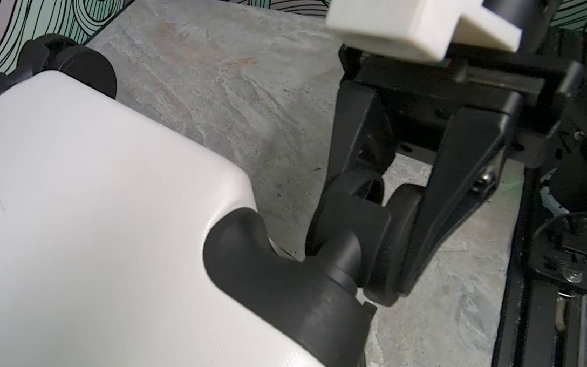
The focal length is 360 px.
> Tell me the distance from the camera to the surface at (546, 203). Tell me briefly.
Roughly 40.9 cm from the viewpoint.
> Find the depth of the surface at (210, 223). Tell me briefly.
15.1 cm, roughly.
> Could you tell me how far apart the surface at (414, 364) and the surface at (546, 203) really are? Tell me briefly.
Estimated: 21.4 cm.
> Estimate the camera's range to the surface at (13, 85). Answer in a sentence.
It's roughly 19.6 cm from the lens.
